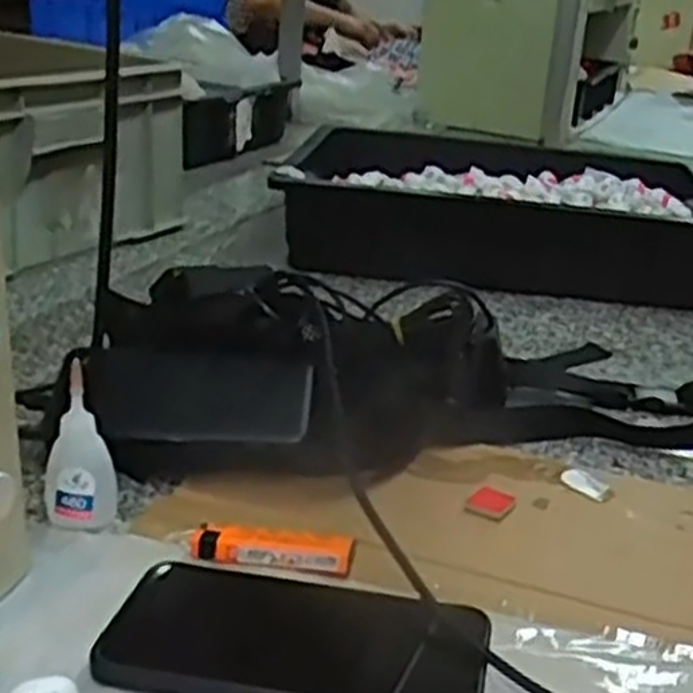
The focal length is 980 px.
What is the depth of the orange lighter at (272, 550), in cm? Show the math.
Edge pixels: (189, 539), (352, 559)
Physical span ≈ 8.4 cm
Span in pixels = √((352 - 189)² + (559 - 539)²) = 164 px
Depth = focal length · physical span / span in pixels = 980 · 8.4 / 164 = 50.2 cm
